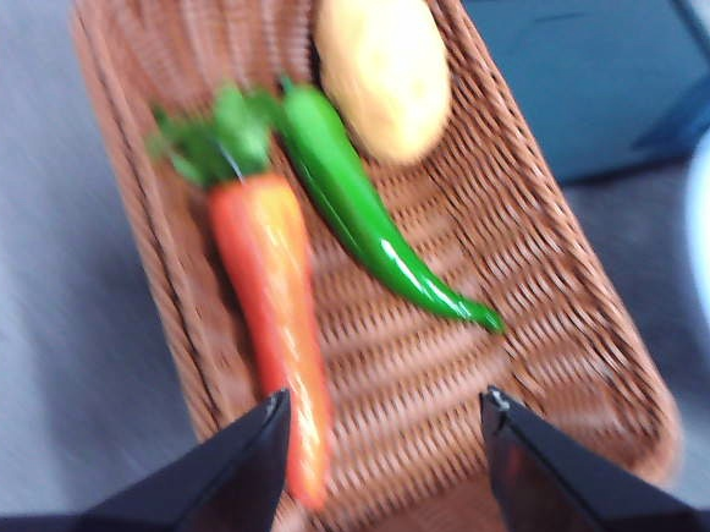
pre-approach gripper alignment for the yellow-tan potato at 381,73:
Left: 0 centimeters, up: 8 centimeters.
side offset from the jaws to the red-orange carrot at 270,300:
Left: 5 centimeters.
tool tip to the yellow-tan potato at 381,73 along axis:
19 centimeters.
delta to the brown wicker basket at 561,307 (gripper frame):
It's 9 centimeters right, 3 centimeters down and 15 centimeters forward.
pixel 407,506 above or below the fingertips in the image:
Below.
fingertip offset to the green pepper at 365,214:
Left: 1 centimeter, up: 1 centimeter, forward: 16 centimeters.
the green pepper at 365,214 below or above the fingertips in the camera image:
Above.
